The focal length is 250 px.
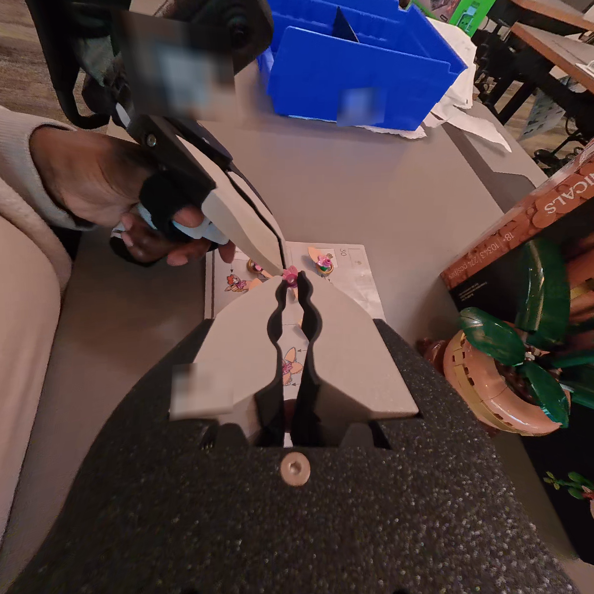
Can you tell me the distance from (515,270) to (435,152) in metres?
0.326

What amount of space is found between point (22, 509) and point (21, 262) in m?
0.145

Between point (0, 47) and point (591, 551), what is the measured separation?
2.732m

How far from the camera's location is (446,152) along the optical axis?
456 millimetres

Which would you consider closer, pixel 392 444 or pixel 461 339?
pixel 392 444

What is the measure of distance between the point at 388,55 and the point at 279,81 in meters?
0.148

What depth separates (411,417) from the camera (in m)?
0.063

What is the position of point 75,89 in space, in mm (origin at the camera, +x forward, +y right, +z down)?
(1167, -1038, -972)

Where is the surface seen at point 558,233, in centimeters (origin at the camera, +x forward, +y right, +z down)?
(19.6, 20.5, -5.0)

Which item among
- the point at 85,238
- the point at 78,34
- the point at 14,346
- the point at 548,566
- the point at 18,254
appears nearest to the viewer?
the point at 548,566

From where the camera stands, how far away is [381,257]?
297 mm

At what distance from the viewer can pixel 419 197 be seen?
37.1 cm

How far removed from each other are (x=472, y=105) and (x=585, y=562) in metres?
0.788

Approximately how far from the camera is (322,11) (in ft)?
1.405

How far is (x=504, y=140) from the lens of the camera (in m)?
0.493

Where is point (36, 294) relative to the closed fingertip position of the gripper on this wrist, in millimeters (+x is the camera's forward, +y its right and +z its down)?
(18, -167, 9)

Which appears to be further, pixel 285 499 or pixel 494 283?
pixel 494 283

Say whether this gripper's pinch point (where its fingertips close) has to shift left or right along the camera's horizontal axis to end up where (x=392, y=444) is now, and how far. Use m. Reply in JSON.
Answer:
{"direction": "right", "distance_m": 0.023}

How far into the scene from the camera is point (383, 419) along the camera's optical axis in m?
0.062

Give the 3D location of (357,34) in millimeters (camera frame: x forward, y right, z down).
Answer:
(463, 112, -487)

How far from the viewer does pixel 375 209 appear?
1.101 ft

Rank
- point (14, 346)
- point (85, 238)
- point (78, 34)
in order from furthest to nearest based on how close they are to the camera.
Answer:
point (78, 34), point (85, 238), point (14, 346)

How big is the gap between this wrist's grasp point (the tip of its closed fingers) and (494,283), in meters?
0.219

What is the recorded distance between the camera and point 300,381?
20.9 centimetres

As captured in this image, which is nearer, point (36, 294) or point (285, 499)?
point (285, 499)

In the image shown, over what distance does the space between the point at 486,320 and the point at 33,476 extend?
11.83 inches

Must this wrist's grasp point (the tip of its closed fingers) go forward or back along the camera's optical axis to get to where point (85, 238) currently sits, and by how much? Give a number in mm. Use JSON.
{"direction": "forward", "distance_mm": 83}
